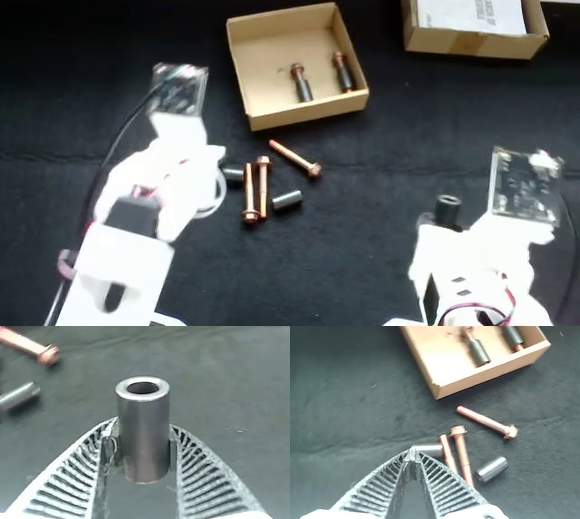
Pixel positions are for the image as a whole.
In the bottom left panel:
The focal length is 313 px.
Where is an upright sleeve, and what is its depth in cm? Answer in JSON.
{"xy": [142, 403], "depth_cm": 11.5}
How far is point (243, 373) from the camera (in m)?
0.314
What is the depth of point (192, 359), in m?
0.323
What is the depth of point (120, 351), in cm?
32.9
